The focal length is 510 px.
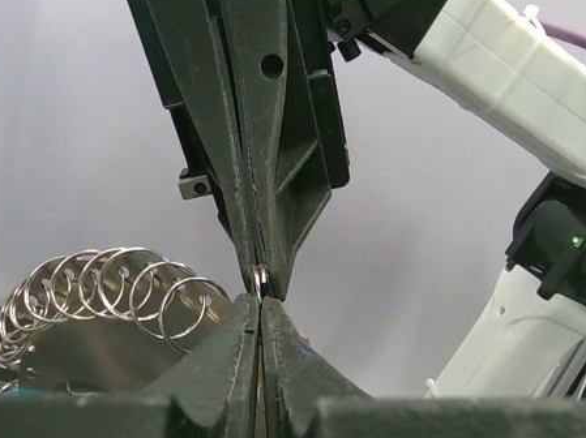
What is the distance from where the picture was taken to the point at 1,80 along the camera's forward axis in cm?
62.6

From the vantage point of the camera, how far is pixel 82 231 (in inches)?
26.75

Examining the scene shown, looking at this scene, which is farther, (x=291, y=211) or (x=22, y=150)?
(x=22, y=150)

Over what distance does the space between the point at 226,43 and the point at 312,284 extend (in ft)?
1.778

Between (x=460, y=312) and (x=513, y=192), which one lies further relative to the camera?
(x=460, y=312)

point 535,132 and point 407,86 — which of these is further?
point 407,86

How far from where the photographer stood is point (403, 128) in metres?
0.641

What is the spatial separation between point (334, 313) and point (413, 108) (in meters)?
0.291

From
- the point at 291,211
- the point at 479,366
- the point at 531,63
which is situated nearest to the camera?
the point at 291,211

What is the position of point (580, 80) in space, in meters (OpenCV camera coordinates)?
(0.174, -0.084, 0.321)

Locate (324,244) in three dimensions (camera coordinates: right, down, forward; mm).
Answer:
(41, 34, 686)

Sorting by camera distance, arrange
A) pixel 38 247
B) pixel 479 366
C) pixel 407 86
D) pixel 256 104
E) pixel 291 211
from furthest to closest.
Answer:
1. pixel 38 247
2. pixel 407 86
3. pixel 479 366
4. pixel 291 211
5. pixel 256 104

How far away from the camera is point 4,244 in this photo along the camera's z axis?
688 mm

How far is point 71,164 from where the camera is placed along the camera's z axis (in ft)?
2.146

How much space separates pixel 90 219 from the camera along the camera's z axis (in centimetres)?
67.5

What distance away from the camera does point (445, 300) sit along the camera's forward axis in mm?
706

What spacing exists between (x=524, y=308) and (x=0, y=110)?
635 mm

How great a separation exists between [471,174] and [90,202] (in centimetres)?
49.4

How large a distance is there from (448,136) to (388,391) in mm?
378

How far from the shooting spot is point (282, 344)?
0.328 ft

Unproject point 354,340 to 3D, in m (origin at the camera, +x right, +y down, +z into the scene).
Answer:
(0.087, 0.175, 0.729)

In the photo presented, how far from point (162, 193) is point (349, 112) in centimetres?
25.9

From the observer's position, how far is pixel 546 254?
15.23 inches
